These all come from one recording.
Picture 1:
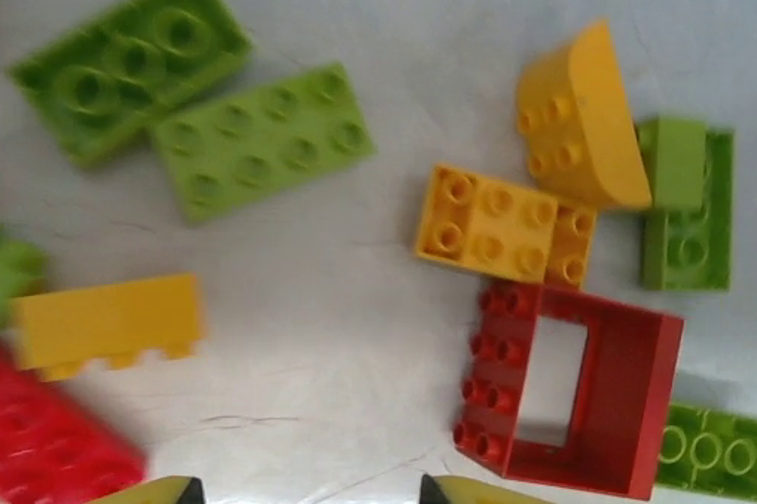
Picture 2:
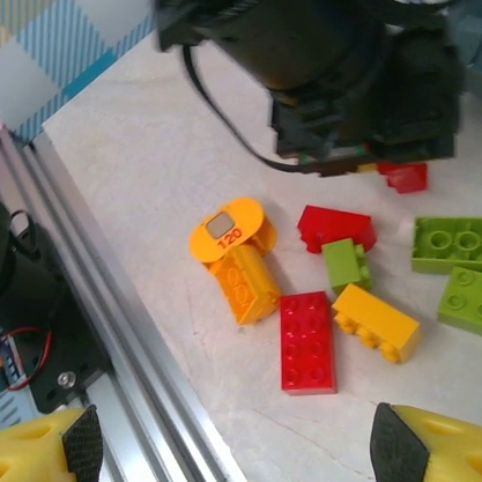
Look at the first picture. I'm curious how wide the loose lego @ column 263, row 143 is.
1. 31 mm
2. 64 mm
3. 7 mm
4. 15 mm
1
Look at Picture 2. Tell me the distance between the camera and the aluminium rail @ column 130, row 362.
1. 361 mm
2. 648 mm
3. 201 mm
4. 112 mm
1
